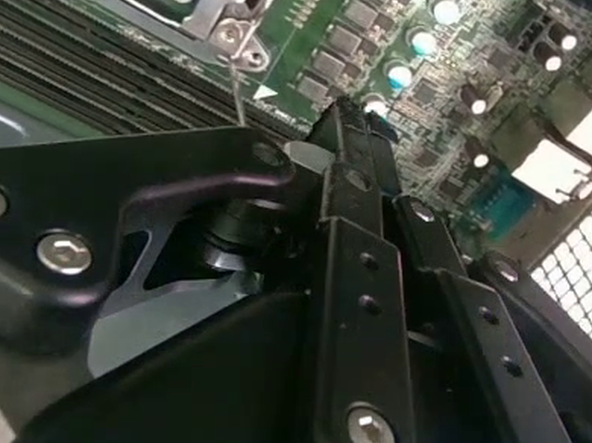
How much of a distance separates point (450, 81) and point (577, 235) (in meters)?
0.068

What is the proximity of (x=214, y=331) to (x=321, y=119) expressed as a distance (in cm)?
9.1

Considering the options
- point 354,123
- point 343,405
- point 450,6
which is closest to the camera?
point 343,405

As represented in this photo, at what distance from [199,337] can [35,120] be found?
178mm

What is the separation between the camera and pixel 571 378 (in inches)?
3.90

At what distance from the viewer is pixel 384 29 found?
0.654 feet

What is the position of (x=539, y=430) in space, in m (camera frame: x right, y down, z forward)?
(0.030, 0.025, 0.075)

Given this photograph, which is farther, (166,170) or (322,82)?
(322,82)

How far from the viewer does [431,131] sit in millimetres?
221

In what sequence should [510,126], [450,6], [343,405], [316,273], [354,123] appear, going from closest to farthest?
[343,405] → [316,273] → [354,123] → [450,6] → [510,126]

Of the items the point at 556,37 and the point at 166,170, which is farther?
the point at 556,37

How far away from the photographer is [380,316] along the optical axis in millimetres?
82

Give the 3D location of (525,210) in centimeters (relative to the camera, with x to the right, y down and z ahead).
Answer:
(8.6, -0.4, 22.5)

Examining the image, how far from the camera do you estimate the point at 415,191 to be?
0.778ft

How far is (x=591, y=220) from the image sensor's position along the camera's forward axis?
19.5cm

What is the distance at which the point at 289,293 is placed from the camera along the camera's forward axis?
0.089 m

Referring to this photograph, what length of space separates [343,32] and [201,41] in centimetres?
4.9

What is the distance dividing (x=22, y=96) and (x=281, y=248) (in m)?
0.150

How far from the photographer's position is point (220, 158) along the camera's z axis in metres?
0.102

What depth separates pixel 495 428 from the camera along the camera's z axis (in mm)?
74

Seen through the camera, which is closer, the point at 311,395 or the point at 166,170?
the point at 311,395

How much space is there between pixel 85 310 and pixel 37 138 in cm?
17.1

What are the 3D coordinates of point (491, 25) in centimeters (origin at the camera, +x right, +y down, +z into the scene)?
(6.6, -6.7, 19.8)
